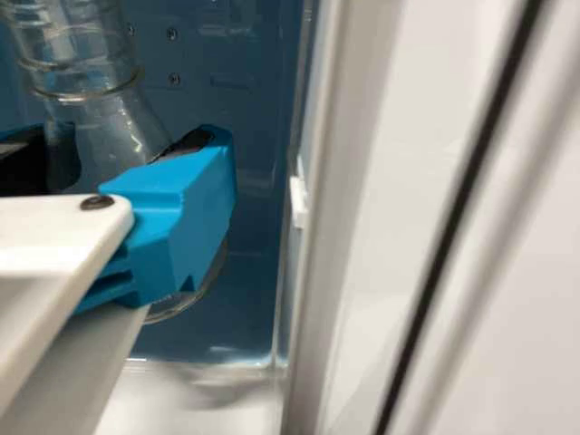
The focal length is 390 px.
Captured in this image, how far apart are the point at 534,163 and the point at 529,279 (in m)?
0.021

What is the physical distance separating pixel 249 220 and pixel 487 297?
285mm

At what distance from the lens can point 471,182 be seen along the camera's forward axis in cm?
7.5

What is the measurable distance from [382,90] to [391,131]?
11 millimetres

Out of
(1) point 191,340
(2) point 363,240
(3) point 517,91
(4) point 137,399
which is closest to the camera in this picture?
(3) point 517,91

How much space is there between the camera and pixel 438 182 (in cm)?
8.3

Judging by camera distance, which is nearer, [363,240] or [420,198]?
[420,198]

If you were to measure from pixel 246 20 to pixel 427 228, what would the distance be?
24.3 centimetres

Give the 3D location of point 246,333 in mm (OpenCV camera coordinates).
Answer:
(-29, 84, 288)

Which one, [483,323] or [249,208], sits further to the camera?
[249,208]

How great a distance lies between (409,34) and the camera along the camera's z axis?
0.088m

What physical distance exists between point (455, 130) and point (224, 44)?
0.804 feet

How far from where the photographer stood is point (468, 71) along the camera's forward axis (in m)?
0.074

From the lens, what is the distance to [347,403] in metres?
0.133

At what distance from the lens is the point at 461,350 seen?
89 mm

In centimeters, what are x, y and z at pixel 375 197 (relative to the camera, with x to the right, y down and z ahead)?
(2.3, -0.6, 10.4)

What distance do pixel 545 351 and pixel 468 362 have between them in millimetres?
19

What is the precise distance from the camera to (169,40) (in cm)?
28.2

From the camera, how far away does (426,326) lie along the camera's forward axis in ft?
0.300

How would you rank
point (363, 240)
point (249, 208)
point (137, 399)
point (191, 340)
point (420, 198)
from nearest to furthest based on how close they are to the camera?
point (420, 198)
point (363, 240)
point (137, 399)
point (191, 340)
point (249, 208)

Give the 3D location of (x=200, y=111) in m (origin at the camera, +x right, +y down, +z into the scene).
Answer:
(-0.067, -0.083, 0.307)

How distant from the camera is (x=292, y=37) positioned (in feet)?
0.924

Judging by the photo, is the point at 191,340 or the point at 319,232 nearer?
the point at 319,232
